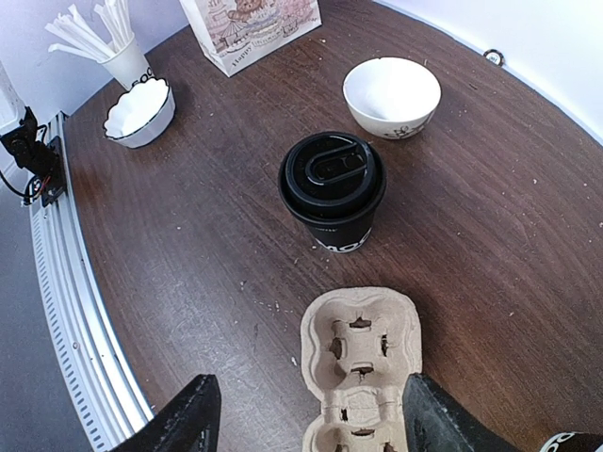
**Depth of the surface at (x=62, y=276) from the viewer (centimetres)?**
40.3

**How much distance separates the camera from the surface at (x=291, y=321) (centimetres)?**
32.2

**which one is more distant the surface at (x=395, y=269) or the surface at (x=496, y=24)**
surface at (x=496, y=24)

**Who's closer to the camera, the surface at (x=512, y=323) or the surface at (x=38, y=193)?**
surface at (x=512, y=323)

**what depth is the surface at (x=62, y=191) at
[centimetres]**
48.1

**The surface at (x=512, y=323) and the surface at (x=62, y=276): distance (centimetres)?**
61.7

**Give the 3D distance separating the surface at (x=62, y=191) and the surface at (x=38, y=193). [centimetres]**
8.6

